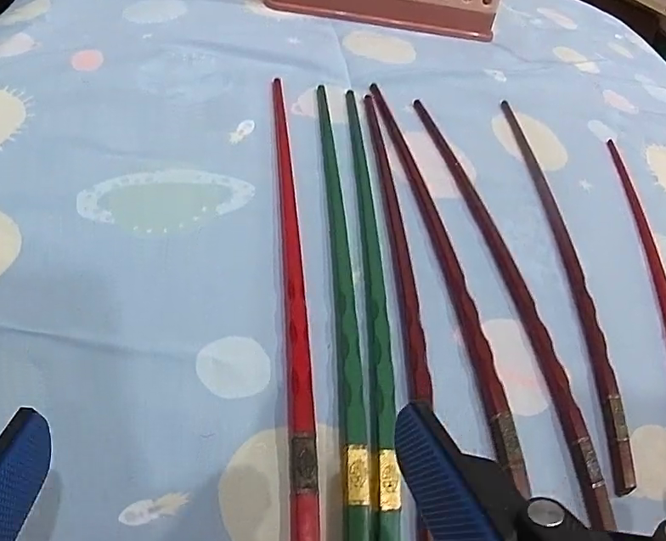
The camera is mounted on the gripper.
distance from camera to the spot at <217, 525>? No need to be exact.
136 mm.
Estimate the distance from the camera to the spot at <419, 110>. No need to be exact.
286 mm.
Between the spot at <548, 152> and the spot at <367, 514>, which is further from where the shot was taken?
The spot at <548, 152>.
Would you say the spot at <577, 266> sits under 100 mm away from the camera?
No.
distance from camera to the spot at <184, 476>? No need to be exact.
143 mm.
What's the distance to the spot at <53, 71> from the camera position? No need to be exact.
256 mm.
